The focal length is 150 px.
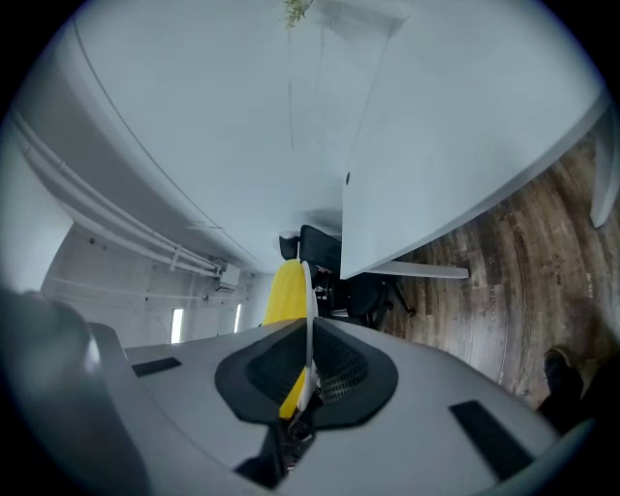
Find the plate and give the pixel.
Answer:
(310,294)

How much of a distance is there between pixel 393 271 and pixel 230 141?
1.104m

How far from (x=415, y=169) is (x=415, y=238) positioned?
0.129m

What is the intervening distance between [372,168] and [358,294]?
105.0 centimetres

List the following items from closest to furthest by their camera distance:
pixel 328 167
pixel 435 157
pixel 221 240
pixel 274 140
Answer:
pixel 435 157, pixel 274 140, pixel 328 167, pixel 221 240

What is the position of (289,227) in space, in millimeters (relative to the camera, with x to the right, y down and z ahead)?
(-267, -216, 1669)

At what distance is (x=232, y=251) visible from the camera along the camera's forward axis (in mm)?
2970

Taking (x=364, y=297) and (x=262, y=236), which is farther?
(x=262, y=236)

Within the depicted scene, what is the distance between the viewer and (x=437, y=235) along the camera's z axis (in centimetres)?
17.8

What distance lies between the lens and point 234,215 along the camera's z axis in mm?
1524

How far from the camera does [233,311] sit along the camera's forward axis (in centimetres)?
410.4

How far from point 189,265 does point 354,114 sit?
2984mm

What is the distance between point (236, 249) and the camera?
2.795 metres

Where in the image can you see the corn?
[284,290]

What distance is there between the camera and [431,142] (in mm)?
166

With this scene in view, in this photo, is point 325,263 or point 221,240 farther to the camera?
point 221,240

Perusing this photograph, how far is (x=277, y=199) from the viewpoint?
118.5 centimetres

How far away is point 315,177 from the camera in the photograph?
3.020 ft

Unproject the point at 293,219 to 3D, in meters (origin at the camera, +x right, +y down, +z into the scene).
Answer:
(-0.198, -0.273, 1.486)
